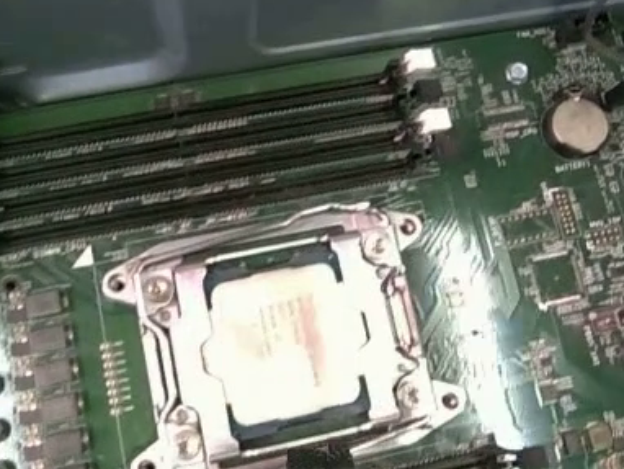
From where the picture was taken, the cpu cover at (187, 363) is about 19.2 centimetres away.
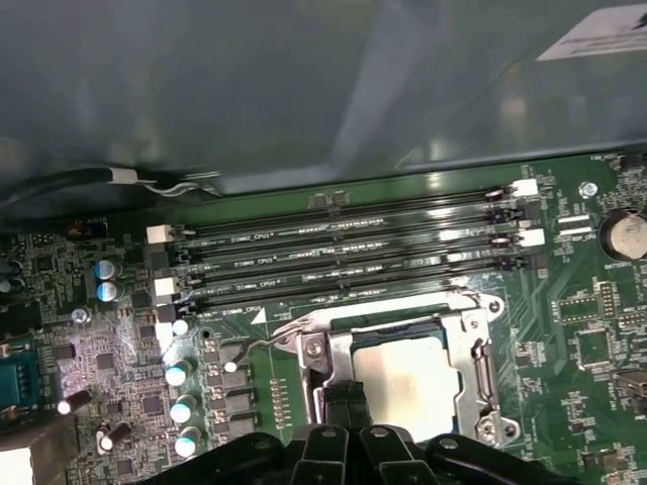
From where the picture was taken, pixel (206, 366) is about 16.9 centimetres away.
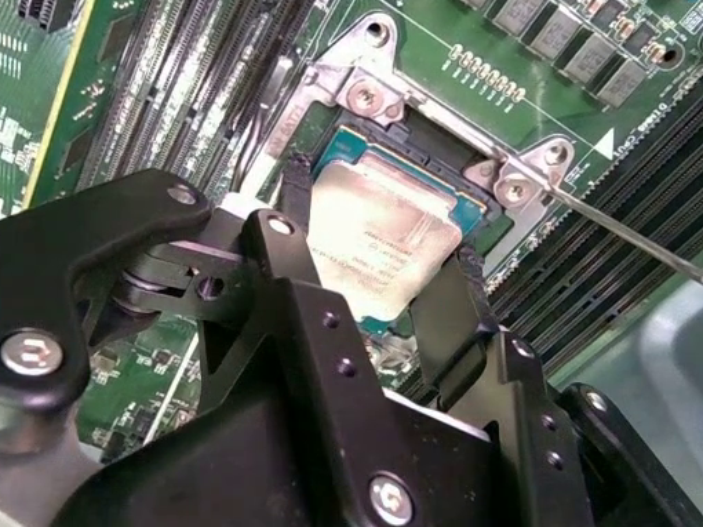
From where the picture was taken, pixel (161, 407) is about 20.2 centimetres away.
